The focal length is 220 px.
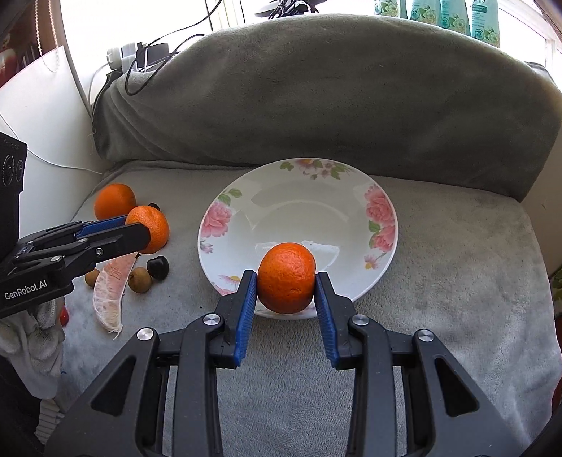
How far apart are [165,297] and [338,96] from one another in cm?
26.8

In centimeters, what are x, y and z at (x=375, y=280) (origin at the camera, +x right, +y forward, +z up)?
(6.4, 14.0, -3.6)

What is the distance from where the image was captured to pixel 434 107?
163mm

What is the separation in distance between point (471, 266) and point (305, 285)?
0.581 ft

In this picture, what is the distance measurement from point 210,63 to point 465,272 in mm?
340

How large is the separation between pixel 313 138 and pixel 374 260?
15.9 cm

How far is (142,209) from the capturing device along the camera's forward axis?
14.0 centimetres

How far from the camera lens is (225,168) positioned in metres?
0.324

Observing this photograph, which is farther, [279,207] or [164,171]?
[164,171]

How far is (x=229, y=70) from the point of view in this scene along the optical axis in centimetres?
19.0

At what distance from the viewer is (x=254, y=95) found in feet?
0.689

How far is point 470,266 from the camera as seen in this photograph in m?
0.154

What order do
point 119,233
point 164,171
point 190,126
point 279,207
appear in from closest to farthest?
point 119,233 → point 279,207 → point 190,126 → point 164,171

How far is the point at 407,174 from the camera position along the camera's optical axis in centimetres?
24.2

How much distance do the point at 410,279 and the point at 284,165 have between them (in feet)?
0.587

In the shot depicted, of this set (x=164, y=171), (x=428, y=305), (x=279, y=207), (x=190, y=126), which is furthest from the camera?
(x=164, y=171)

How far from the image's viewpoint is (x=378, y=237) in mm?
173

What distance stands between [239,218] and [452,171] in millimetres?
263

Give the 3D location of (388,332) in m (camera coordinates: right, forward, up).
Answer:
(0.042, 0.073, -0.041)

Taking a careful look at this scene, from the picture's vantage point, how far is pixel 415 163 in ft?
0.739

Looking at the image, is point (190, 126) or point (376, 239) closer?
point (376, 239)

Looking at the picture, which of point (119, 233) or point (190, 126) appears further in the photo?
point (190, 126)

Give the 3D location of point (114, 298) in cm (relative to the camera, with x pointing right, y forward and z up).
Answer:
(-18.6, 18.9, -8.0)
